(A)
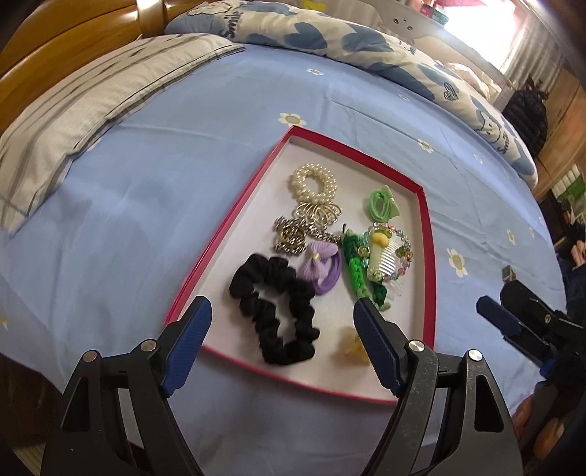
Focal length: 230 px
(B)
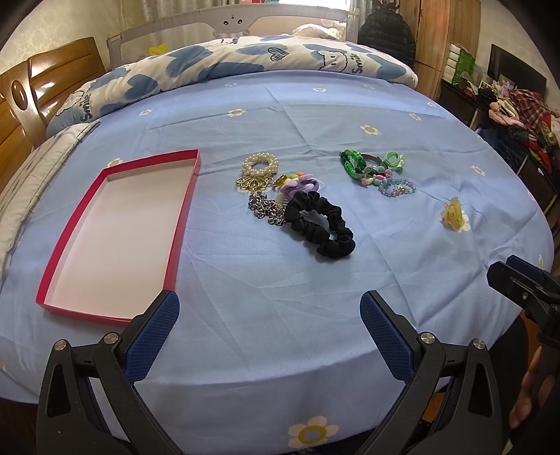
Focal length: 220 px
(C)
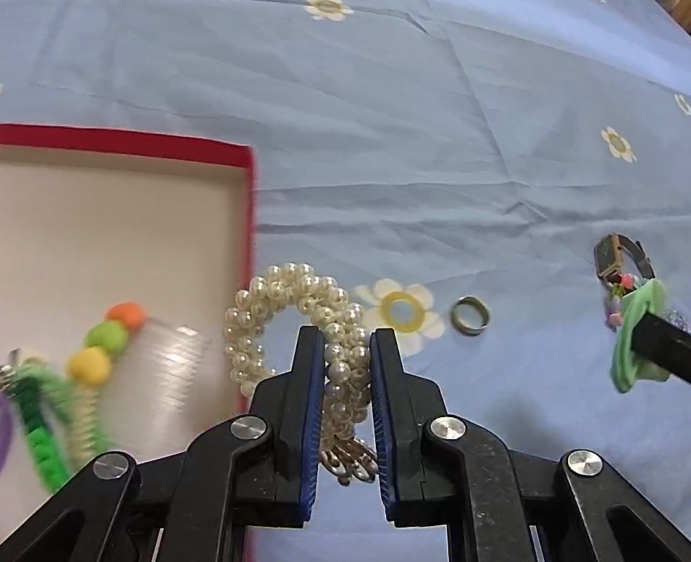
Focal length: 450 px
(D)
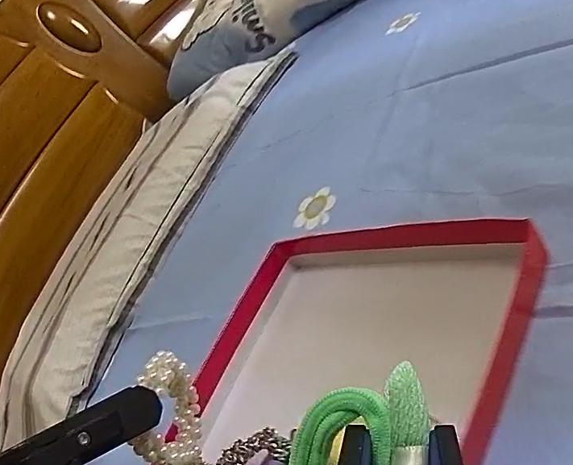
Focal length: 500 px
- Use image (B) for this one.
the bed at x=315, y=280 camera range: 20.4 cm.
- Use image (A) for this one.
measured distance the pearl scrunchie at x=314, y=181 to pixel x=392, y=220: 11.2 cm.
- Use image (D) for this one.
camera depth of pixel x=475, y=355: 22.3 cm.
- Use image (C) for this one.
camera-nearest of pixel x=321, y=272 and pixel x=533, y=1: Pixel x=321, y=272.
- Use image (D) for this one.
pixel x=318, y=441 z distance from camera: 12.5 cm.
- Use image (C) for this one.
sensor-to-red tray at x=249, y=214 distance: 22.6 cm.
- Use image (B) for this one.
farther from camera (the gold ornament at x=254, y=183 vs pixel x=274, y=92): Pixel x=274, y=92.
